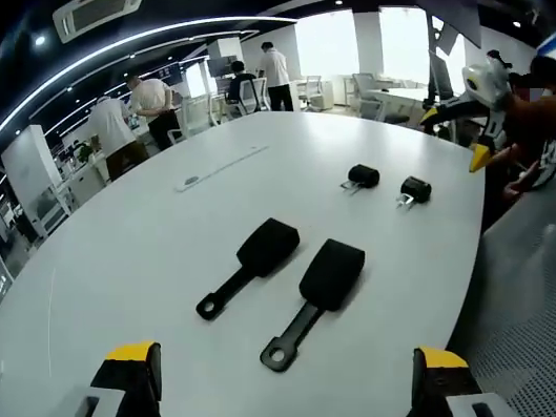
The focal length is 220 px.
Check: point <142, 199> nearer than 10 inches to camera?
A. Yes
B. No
B. No
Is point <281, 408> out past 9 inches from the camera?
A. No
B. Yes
A. No
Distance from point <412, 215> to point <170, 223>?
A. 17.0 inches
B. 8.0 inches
A. 17.0 inches
